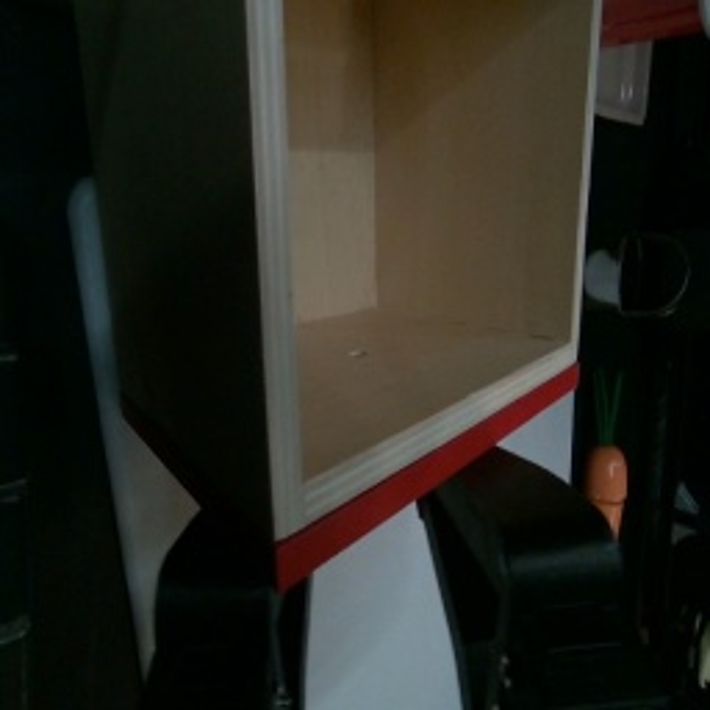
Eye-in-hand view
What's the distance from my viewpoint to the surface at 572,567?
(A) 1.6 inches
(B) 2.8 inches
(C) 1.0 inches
(B) 2.8 inches
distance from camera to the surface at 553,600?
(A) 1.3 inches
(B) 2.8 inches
(B) 2.8 inches
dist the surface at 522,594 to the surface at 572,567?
0.4 inches.
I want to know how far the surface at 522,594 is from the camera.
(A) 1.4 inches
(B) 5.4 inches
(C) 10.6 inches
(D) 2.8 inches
(D) 2.8 inches
